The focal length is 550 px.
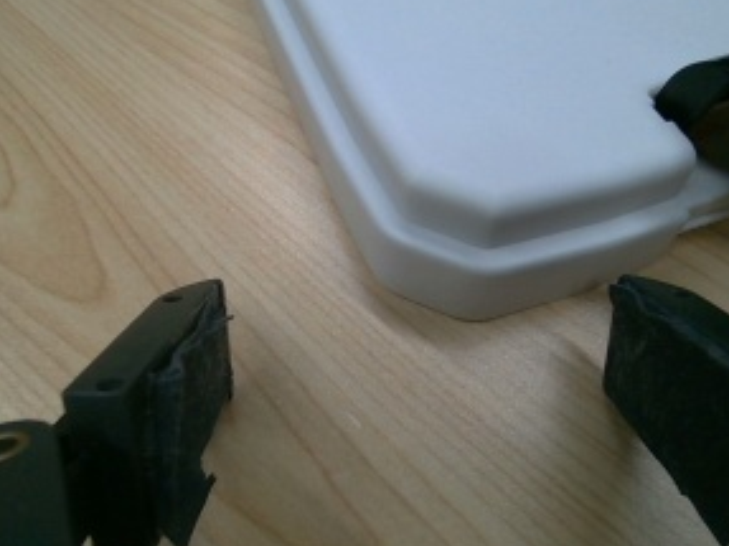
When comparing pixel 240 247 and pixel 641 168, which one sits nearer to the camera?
pixel 641 168

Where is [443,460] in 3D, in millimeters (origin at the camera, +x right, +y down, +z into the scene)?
(14, 34, 99)

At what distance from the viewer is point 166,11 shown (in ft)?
0.53

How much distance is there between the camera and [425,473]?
0.320 ft

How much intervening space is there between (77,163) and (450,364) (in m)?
0.10

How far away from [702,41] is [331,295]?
0.299ft

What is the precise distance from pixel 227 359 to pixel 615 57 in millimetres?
94

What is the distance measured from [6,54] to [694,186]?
175 millimetres

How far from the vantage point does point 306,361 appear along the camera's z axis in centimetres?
10.8

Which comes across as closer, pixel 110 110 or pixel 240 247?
pixel 240 247

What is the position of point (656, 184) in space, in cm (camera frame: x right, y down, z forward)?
(5.2, -1.6, 9.7)

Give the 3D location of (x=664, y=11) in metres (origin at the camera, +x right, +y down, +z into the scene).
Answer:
(0.063, -0.055, 0.115)

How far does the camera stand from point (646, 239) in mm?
103

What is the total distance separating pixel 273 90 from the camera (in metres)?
0.14

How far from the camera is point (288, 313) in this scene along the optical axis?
11.3 centimetres

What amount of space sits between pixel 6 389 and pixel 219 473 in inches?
1.79

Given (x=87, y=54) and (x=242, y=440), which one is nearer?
(x=242, y=440)

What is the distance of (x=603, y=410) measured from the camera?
0.10 metres

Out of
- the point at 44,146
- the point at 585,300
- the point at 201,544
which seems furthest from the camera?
the point at 44,146

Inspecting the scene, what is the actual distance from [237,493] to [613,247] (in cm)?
8.1

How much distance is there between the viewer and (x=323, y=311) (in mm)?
113

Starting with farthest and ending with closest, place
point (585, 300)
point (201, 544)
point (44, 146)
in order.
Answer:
point (44, 146)
point (585, 300)
point (201, 544)

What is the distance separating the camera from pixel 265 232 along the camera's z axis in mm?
123
